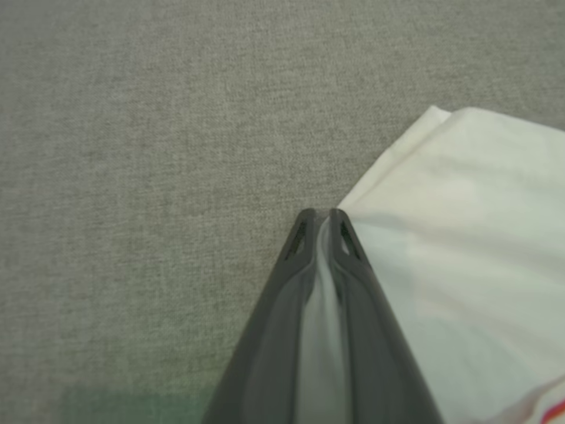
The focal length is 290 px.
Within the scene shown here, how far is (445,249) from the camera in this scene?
0.294ft

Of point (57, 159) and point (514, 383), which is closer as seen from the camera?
point (514, 383)

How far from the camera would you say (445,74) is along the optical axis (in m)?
0.106

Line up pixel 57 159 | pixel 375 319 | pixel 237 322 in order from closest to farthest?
1. pixel 375 319
2. pixel 237 322
3. pixel 57 159

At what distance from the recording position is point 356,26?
0.116 m

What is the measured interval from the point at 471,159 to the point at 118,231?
127mm

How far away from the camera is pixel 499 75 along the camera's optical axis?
0.340 feet

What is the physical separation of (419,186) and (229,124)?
7.3cm

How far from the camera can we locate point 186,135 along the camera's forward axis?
0.361 ft

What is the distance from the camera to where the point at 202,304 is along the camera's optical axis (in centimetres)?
9.6

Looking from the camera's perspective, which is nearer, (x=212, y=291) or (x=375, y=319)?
(x=375, y=319)

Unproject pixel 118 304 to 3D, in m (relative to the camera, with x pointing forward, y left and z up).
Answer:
(0.099, 0.053, -0.030)

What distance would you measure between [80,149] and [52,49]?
0.056 meters

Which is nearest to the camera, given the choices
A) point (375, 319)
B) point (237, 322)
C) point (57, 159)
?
point (375, 319)

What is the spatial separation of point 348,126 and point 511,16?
0.096 metres

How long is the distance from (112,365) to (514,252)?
135 mm

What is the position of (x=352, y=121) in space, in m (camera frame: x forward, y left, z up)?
(0.105, -0.027, 0.034)

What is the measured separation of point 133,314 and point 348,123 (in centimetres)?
9.8

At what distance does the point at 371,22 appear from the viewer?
4.58 inches

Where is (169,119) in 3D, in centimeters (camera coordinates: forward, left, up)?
(11.3, 4.3, 3.5)

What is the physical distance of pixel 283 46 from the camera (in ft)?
0.382

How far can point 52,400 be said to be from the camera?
0.096 metres

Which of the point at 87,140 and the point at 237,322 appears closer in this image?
the point at 237,322
